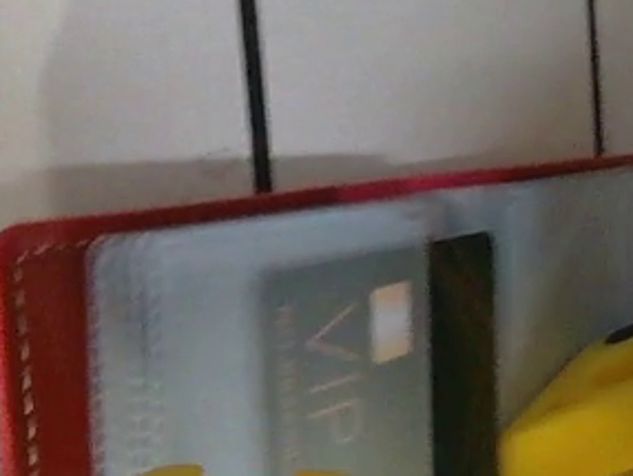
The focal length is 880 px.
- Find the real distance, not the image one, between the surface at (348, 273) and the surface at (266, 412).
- Around 23 millimetres
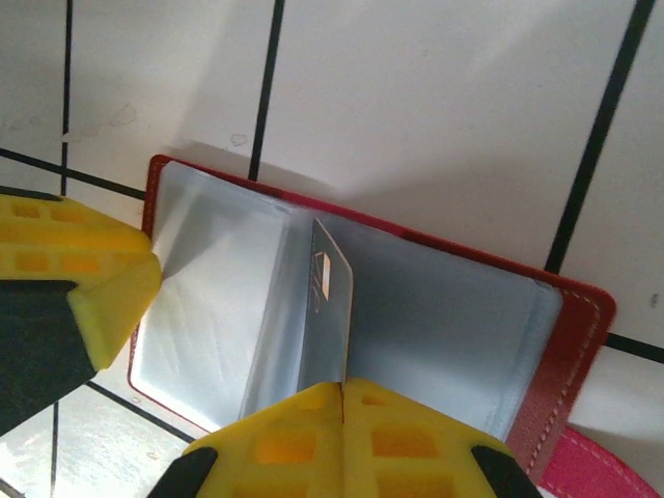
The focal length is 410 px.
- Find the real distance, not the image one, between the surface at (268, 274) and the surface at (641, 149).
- Around 109 millimetres
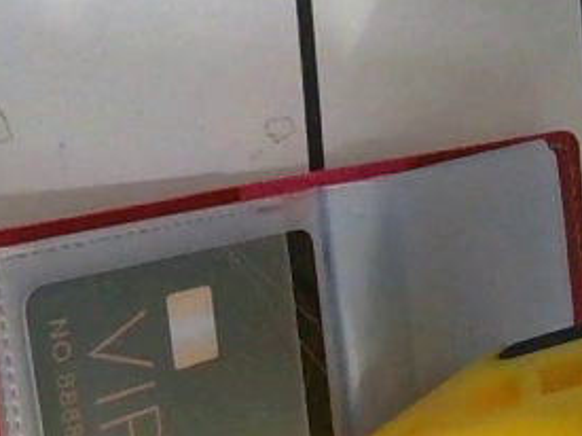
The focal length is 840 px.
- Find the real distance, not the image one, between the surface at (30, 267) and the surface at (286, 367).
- Around 47 millimetres
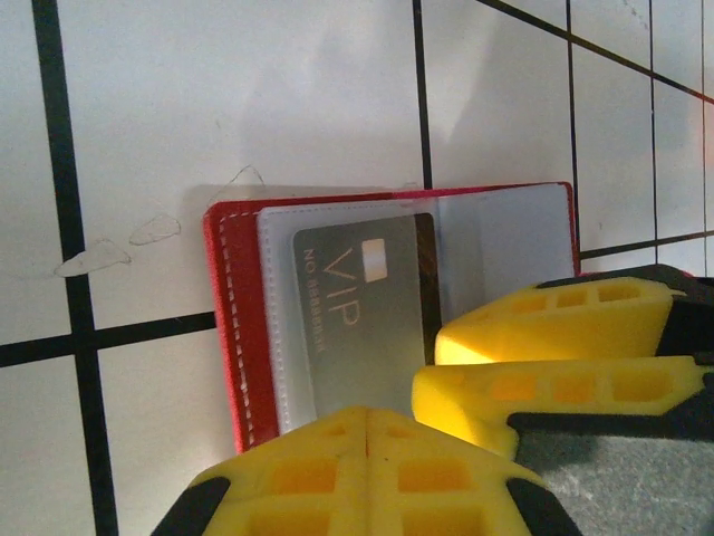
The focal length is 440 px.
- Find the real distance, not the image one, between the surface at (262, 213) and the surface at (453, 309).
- Around 73 millimetres
